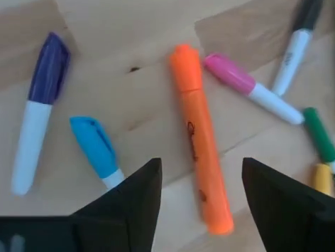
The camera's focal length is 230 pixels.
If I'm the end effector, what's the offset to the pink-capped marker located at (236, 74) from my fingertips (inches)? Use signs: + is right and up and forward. (+1.1, +1.3, +2.3)
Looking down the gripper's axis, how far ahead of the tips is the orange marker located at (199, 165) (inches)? 1.2
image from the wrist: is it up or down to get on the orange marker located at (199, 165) down
